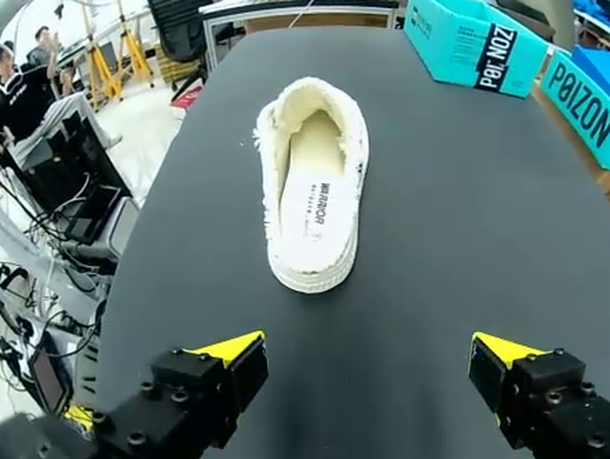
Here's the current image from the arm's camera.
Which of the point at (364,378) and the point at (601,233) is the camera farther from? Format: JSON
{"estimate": "point at (601,233)"}

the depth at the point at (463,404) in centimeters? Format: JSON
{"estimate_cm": 17.6}

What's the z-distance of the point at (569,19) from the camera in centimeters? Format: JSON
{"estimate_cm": 123.9}

